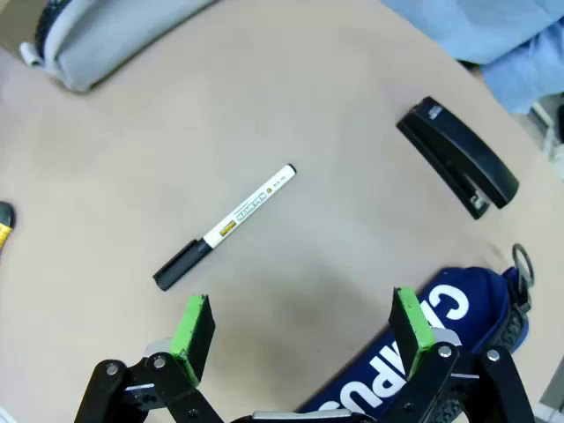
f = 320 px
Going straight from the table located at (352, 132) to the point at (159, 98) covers 7 inches.
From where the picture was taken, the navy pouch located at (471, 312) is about 9 inches away.
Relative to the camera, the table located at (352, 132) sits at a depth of 10 inches.
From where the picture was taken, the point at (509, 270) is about 10 inches away.
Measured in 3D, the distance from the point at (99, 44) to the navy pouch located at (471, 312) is 15 inches.
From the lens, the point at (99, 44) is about 8 inches away.
